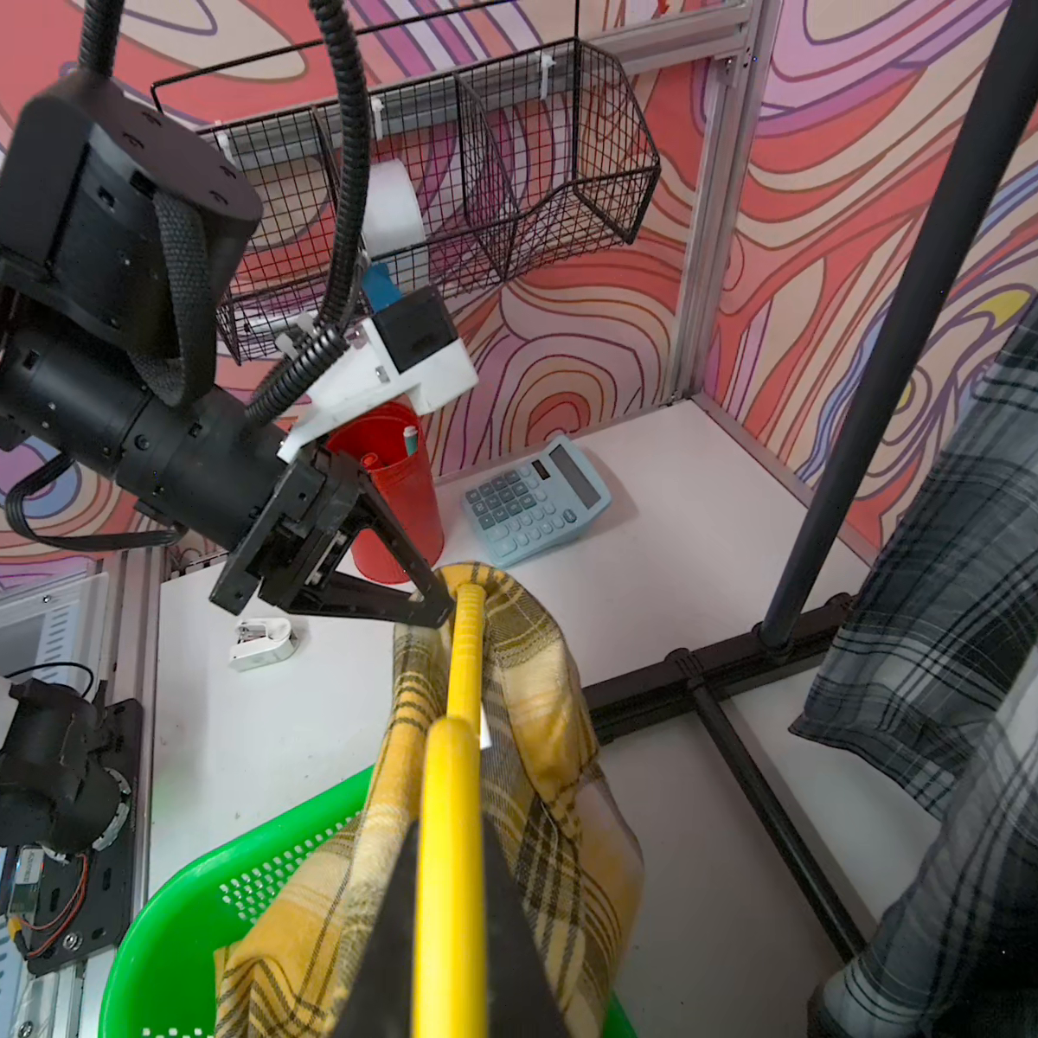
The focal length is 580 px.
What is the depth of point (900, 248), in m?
0.512
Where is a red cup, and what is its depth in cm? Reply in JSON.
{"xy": [413, 470], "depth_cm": 54.4}
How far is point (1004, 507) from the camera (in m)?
0.302
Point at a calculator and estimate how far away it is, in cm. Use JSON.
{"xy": [534, 506], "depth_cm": 65.7}
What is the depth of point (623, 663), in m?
0.540
